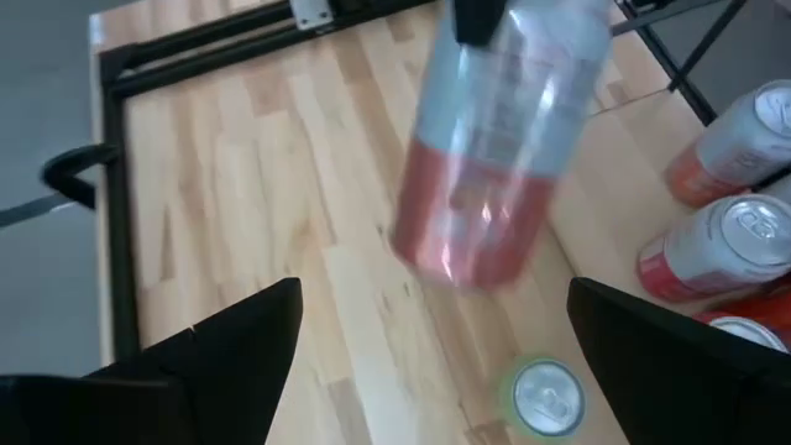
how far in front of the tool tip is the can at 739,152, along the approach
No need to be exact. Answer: 23 cm more.
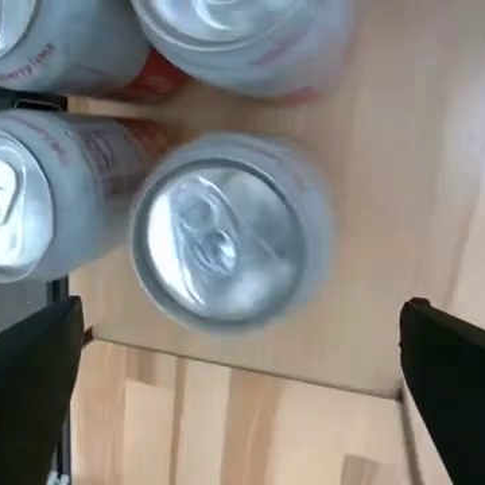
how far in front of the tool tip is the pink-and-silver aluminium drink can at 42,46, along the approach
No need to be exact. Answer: 6 cm more.
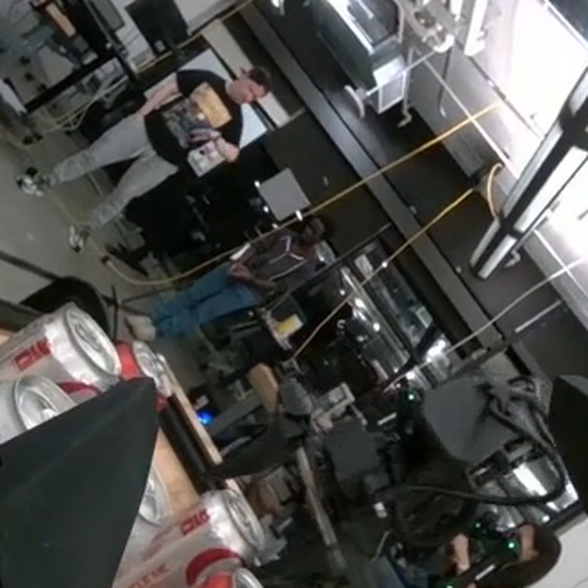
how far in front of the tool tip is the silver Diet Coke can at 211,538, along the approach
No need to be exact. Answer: 26 cm more.
